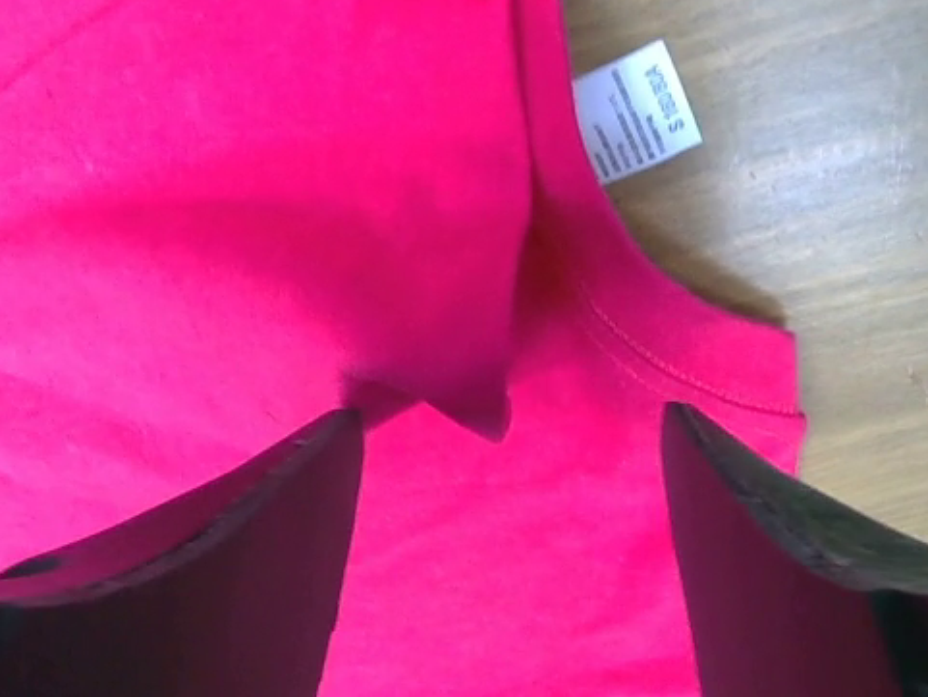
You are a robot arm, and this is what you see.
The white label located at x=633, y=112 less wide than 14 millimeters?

no

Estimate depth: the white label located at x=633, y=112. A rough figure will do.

It's 17 centimeters away.

